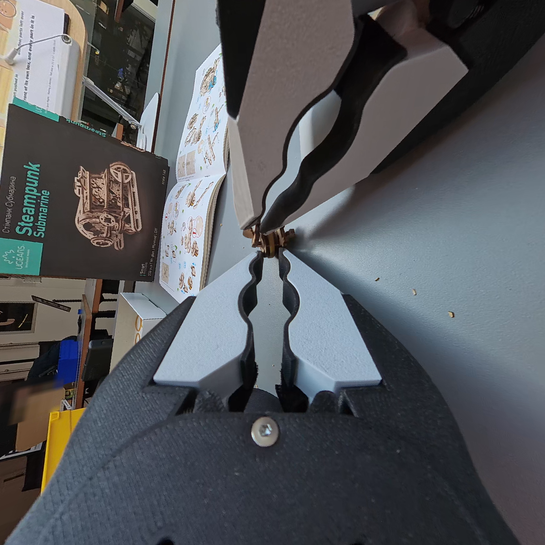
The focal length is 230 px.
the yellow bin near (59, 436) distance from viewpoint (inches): 13
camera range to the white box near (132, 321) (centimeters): 42
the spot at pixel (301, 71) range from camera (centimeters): 7
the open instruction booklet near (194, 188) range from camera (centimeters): 26
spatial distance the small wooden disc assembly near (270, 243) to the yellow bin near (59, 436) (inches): 18
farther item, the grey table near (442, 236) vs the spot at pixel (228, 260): spot at pixel (228, 260)
